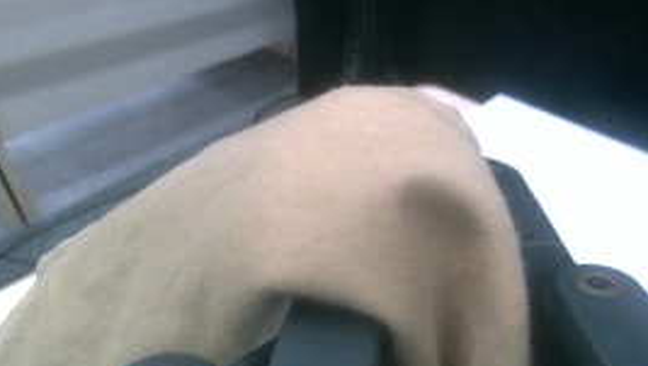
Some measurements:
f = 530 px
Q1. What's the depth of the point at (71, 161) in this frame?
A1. ~163.5 cm

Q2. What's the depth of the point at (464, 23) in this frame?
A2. ~134.5 cm

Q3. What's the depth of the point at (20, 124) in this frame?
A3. ~133.9 cm

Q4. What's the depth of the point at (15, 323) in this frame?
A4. ~11.6 cm

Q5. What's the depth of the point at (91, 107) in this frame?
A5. ~144.3 cm

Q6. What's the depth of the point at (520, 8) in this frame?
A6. ~121.3 cm

